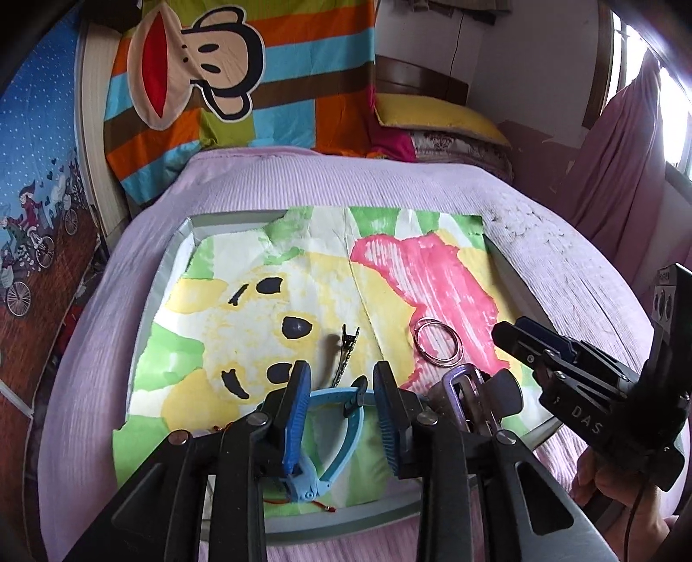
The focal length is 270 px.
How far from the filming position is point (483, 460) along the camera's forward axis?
62mm

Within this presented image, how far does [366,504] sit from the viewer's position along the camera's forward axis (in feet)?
0.400

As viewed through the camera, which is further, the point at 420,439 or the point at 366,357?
the point at 366,357

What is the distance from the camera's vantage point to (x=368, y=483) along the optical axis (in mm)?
133

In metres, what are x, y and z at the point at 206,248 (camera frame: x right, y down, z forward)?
(-0.127, -0.050, 0.224)

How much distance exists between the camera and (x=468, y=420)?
0.488 feet

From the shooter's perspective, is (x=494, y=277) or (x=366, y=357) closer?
(x=366, y=357)

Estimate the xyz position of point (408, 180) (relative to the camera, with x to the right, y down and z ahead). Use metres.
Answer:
(0.102, -0.184, 0.367)

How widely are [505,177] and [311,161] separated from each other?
3.758 feet

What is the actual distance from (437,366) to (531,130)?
141.9 centimetres

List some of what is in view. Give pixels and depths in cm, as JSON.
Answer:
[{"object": "thin dark metal hair clip", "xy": [346, 355], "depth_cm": 19.0}, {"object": "grey tray", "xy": [167, 268], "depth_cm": 17.8}, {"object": "purple metal carabiner-like clip", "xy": [465, 389], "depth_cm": 15.6}, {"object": "light-blue plastic watch strap", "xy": [335, 437], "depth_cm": 15.0}, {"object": "painted paper sheet", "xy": [268, 320], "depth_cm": 19.7}, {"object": "lilac ribbed bedspread", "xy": [346, 186], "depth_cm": 33.1}]

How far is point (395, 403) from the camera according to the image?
0.280ft

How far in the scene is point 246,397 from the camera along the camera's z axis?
155 mm

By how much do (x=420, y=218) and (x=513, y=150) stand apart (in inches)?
51.25

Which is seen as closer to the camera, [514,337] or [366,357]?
[514,337]

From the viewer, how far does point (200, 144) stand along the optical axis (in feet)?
2.678

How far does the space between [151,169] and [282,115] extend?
63.5cm

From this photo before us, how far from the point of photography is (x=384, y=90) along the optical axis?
1119mm
